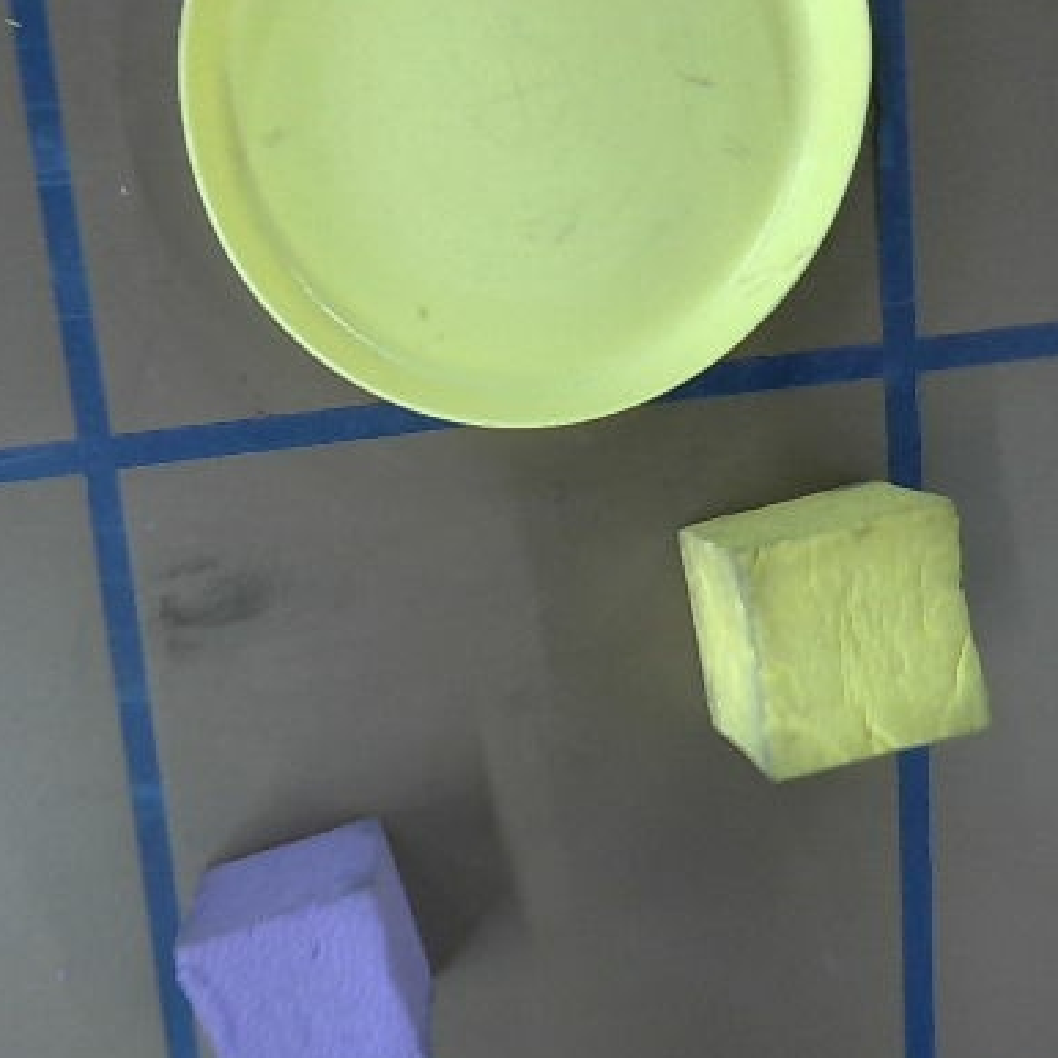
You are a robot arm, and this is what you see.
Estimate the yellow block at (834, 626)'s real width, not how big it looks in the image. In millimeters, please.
75 millimeters

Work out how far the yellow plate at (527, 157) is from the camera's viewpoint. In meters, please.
0.355 meters

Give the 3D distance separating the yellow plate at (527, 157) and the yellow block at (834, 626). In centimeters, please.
15.5 centimeters

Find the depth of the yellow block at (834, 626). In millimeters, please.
323 millimeters

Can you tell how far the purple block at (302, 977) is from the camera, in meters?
0.337 meters

